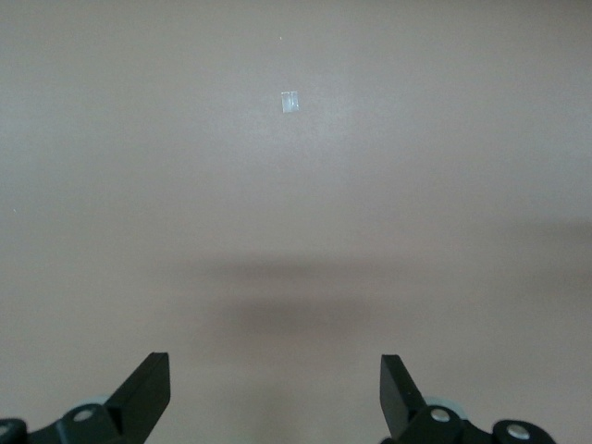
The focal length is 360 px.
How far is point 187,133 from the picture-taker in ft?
1.82

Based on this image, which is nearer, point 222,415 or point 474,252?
point 474,252

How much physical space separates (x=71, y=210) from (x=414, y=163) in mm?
553

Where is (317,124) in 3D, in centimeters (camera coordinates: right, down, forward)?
(2.9, -15.6, 55.1)

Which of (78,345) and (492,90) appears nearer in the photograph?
(492,90)

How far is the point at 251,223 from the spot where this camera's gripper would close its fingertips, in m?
0.42

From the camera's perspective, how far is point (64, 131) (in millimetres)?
558

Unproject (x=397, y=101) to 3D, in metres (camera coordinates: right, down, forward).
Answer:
(0.150, -0.190, 0.545)

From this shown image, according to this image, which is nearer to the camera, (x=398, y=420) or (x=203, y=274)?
(x=398, y=420)

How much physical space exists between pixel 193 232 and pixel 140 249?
0.09 m

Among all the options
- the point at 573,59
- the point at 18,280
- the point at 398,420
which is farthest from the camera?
the point at 18,280

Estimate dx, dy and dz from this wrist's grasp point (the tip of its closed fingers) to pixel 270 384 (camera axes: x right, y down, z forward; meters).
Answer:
(-0.038, 0.208, 0.446)

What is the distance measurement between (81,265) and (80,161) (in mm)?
171

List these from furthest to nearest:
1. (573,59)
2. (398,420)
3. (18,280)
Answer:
(18,280)
(573,59)
(398,420)

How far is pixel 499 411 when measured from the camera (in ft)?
2.00

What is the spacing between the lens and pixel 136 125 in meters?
0.56

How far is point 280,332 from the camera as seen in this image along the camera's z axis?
0.60 metres

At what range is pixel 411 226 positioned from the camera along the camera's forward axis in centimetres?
57.1

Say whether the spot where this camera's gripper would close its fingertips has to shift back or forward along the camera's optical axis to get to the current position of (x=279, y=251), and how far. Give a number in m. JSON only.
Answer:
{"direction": "forward", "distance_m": 0.415}

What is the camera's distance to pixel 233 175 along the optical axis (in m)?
0.56

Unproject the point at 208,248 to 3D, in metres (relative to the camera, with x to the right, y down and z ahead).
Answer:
(-0.146, 0.036, 0.580)

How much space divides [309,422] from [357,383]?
0.11 m

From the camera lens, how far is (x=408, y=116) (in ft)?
1.80

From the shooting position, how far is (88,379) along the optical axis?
0.61m

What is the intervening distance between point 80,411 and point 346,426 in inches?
24.08

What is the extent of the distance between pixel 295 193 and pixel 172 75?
0.26 meters

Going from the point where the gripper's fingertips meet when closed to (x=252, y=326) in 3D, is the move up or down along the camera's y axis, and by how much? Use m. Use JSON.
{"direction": "down", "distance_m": 0.106}
